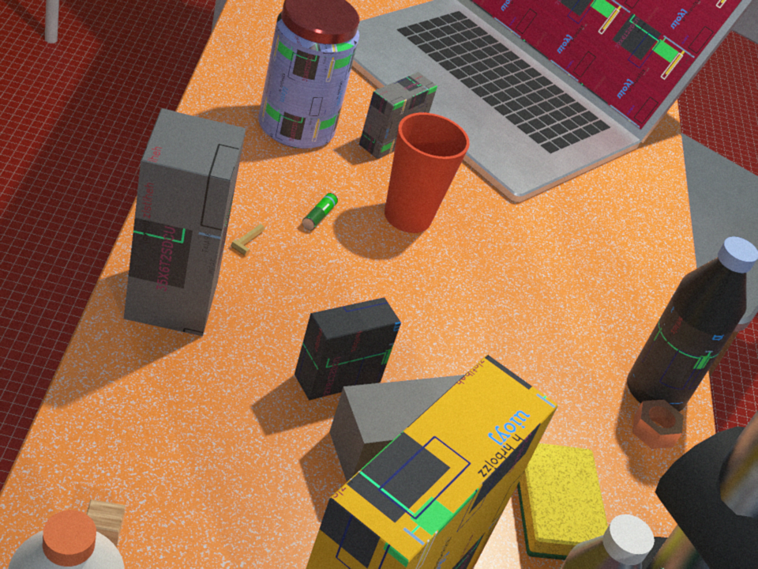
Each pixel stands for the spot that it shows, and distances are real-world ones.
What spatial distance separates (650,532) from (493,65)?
77.7 cm

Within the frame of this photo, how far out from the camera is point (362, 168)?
1.22 meters

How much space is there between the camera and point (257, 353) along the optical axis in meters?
1.00

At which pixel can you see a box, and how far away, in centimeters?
(181, 220), 91.2 centimeters

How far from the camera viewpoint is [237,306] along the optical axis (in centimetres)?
103.6

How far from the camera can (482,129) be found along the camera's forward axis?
1.30m

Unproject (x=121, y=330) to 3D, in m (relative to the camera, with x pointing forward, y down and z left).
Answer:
(0.985, 0.039, 0.219)

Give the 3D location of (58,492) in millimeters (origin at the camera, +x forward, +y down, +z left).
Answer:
(859, 155, 239)

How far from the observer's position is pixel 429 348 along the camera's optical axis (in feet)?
3.46

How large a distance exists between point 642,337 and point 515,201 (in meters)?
0.21

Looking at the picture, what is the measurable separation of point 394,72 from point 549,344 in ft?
1.37

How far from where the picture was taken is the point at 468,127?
1297 mm

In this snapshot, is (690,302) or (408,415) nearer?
(408,415)

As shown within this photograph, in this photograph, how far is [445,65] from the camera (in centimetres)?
137.7

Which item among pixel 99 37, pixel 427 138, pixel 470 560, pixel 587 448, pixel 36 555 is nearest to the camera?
pixel 36 555

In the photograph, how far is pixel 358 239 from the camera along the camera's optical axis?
1137 millimetres

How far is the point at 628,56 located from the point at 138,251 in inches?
27.63
